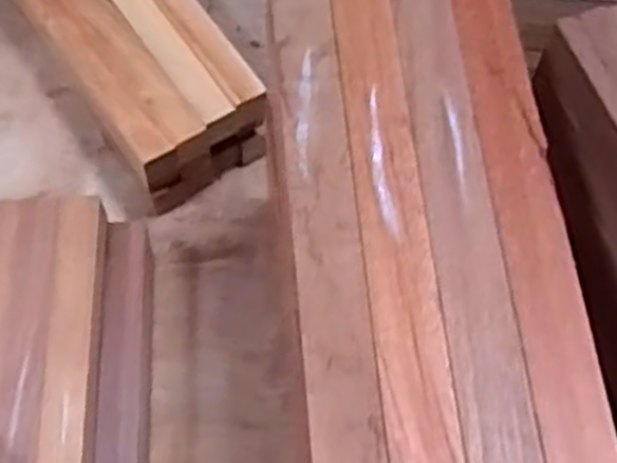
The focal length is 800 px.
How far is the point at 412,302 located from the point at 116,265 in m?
0.332

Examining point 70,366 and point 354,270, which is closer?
point 354,270

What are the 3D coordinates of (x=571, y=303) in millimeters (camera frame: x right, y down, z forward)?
(112, 32, 347)

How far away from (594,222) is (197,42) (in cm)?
36.3

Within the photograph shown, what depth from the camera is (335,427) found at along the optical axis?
31.8 cm

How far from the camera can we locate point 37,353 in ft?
1.798

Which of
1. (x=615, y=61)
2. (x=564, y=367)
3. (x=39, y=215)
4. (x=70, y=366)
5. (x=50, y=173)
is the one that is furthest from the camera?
(x=50, y=173)

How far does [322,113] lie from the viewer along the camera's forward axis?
0.396 metres

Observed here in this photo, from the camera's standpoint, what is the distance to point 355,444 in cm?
31.4

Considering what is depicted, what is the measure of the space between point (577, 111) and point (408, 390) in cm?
22.3

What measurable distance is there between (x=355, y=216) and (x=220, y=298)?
1.067ft

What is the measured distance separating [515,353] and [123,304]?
34.7 centimetres

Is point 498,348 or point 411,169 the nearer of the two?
point 498,348

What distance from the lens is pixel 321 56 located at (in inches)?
16.31

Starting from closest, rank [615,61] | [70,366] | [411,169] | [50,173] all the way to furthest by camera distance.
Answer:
1. [411,169]
2. [615,61]
3. [70,366]
4. [50,173]

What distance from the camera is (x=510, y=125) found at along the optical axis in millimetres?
393

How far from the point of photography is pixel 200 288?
0.674 m

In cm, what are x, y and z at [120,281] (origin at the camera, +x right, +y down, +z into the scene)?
(-14.3, 3.9, 60.8)

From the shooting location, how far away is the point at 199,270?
0.685 meters

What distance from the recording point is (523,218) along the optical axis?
367mm

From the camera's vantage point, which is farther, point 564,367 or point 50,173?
point 50,173

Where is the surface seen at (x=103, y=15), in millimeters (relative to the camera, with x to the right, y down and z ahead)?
(-173, -179, 695)

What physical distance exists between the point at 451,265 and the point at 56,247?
1.130 feet
